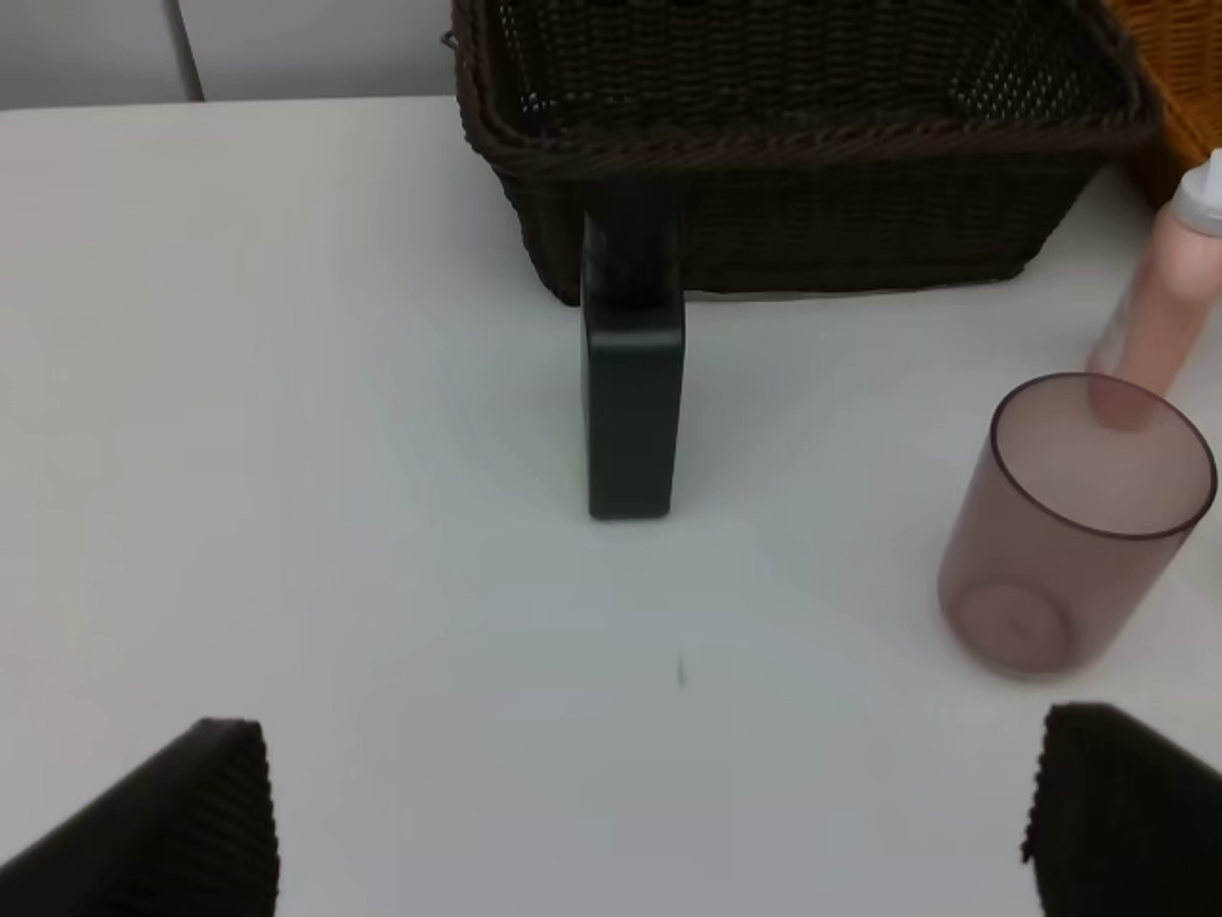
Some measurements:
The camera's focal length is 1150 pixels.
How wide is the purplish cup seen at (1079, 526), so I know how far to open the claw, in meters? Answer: 0.065
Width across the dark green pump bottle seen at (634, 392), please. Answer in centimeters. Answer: 3.4
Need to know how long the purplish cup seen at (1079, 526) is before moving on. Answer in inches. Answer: 4.3
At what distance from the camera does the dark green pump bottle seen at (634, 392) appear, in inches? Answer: 15.8
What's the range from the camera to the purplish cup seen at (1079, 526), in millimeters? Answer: 351
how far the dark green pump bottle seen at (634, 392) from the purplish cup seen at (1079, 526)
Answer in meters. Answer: 0.149
